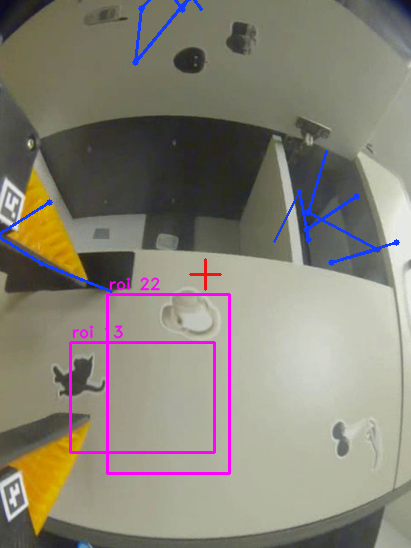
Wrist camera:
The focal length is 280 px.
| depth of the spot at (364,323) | 24 cm |
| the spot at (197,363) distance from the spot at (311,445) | 14 cm |
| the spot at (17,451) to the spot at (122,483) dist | 14 cm |
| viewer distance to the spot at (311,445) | 19 cm |
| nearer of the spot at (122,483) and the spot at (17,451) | The spot at (17,451) |
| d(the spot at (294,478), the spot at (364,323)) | 18 cm |
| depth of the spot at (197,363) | 20 cm |
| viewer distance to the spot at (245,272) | 24 cm |
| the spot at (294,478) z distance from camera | 17 cm |
